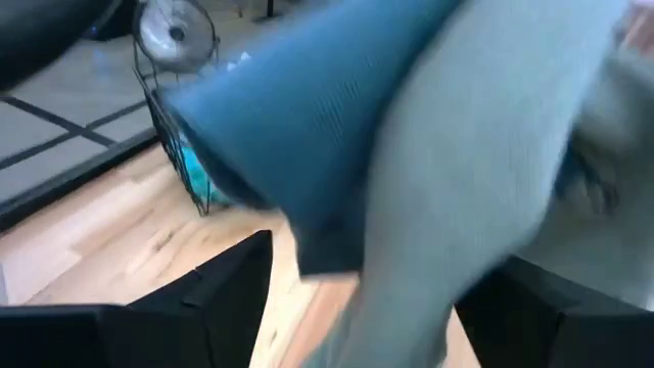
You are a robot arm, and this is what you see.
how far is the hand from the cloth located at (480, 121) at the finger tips Approximately 5.7 cm.
